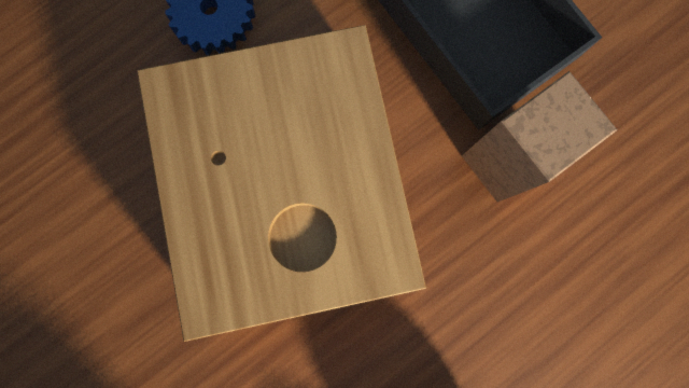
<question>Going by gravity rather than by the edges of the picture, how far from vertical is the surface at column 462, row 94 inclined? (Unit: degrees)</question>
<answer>approximately 0°</answer>
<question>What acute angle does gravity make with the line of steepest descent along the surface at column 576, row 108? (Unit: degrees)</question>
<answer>approximately 90°</answer>
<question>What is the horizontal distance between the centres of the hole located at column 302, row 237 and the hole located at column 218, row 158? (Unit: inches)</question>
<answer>approximately 2.0 inches</answer>
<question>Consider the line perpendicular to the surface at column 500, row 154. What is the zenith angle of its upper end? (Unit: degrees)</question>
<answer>approximately 90°</answer>
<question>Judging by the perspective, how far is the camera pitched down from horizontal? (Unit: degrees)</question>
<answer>approximately 82°</answer>
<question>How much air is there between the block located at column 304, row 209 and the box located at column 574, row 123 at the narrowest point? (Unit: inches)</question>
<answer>approximately 1.7 inches</answer>
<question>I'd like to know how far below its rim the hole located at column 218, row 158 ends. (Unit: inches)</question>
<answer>approximately 0.2 inches</answer>
